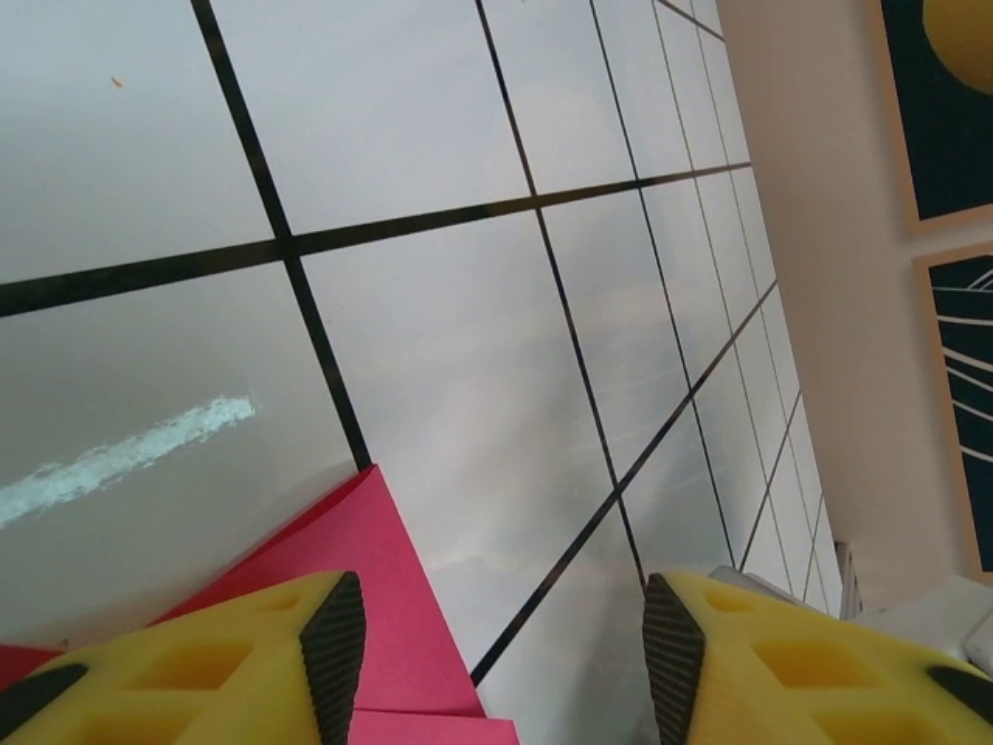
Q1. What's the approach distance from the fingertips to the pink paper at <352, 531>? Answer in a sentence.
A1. The axial distance from the jaws to the pink paper at <352, 531> is 20mm.

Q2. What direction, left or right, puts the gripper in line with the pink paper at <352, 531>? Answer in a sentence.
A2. Aligning the TCP with the pink paper at <352, 531> requires a shift to the left.

